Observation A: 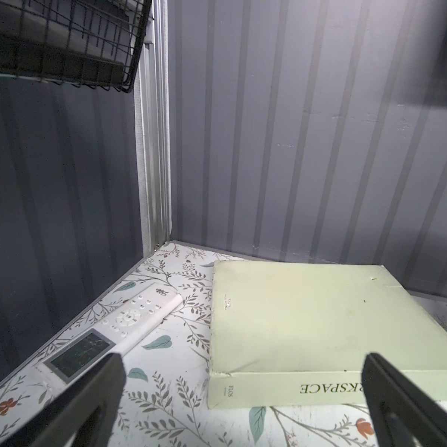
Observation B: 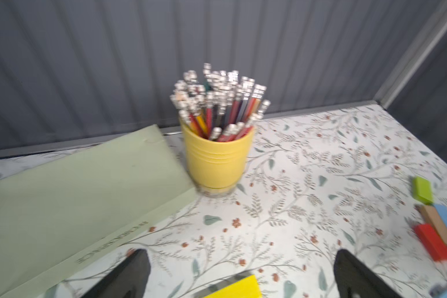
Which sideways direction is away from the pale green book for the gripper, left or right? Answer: right
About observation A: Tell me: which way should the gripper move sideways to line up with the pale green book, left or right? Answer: right
